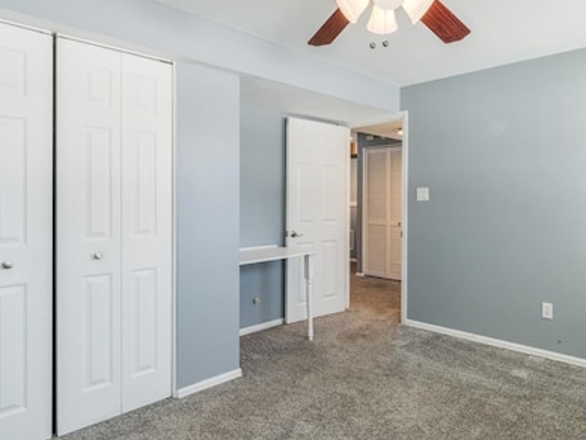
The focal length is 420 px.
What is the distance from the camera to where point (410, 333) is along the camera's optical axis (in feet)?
12.7

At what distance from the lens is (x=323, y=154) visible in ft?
14.8

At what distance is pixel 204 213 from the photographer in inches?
111

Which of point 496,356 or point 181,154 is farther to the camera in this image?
point 496,356

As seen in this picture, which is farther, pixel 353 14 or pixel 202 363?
pixel 202 363

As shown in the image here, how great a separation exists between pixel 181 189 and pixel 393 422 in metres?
1.87

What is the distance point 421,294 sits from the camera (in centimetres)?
401

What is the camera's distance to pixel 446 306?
3800 mm

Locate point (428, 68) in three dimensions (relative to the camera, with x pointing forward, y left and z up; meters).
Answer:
(3.47, -1.20, 1.33)

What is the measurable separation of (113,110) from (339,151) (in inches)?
104

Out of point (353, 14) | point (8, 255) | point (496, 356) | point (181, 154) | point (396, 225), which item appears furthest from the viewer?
point (396, 225)

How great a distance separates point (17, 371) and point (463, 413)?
2.38m

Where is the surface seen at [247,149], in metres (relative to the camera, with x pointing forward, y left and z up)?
(4.06, 0.41, 0.68)

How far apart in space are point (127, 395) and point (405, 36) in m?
2.89

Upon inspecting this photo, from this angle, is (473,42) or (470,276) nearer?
(473,42)

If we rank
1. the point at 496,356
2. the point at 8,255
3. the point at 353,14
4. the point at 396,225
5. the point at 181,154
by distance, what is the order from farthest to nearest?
the point at 396,225 > the point at 496,356 > the point at 181,154 > the point at 8,255 > the point at 353,14

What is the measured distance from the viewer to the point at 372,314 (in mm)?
4566

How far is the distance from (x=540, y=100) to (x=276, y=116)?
7.92 ft

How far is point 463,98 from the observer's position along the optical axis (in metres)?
3.59

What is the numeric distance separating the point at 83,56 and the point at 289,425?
2.31 m

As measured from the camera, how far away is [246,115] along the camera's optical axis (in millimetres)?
4007

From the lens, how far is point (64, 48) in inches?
90.6

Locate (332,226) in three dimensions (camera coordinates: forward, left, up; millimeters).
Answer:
(4605, -460, -65)
